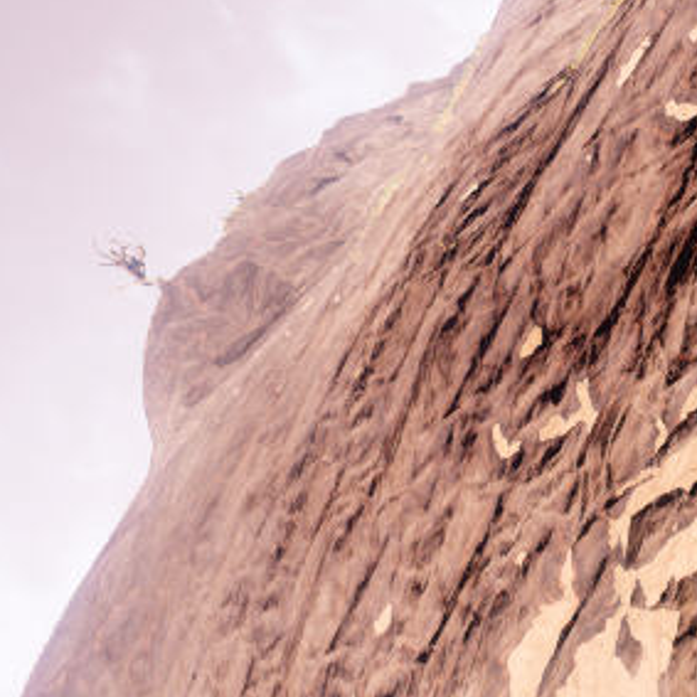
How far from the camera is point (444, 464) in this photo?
302 inches

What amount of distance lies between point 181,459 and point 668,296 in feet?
63.5

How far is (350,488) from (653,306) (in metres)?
6.07

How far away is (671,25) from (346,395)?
23.0ft

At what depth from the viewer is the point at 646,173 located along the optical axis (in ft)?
18.0

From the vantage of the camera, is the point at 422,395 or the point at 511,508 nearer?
the point at 511,508

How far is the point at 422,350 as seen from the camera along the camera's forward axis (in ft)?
30.2

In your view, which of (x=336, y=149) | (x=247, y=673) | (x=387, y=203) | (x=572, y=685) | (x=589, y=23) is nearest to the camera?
(x=572, y=685)

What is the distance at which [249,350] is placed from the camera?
1063 inches

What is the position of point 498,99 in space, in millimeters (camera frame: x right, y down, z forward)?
(2161, -3631, 10933)

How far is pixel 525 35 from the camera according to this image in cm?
1145

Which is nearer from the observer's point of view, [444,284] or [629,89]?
[629,89]

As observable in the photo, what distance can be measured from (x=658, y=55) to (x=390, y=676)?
566 cm

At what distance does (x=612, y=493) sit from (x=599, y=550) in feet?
1.00

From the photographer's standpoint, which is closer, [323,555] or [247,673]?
[323,555]

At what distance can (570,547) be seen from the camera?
4614mm

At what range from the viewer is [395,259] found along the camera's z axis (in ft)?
38.4

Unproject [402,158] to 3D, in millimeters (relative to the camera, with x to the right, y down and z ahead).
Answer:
(2147, -7545, 30677)

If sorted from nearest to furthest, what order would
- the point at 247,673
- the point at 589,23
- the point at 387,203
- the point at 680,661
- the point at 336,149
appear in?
the point at 680,661 < the point at 589,23 < the point at 247,673 < the point at 387,203 < the point at 336,149

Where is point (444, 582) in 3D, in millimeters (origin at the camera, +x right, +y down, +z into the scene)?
(831, 1826, 6750)

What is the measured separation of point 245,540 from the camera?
14.3 meters

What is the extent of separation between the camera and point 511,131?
9722 mm

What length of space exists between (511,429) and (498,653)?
69.7 inches
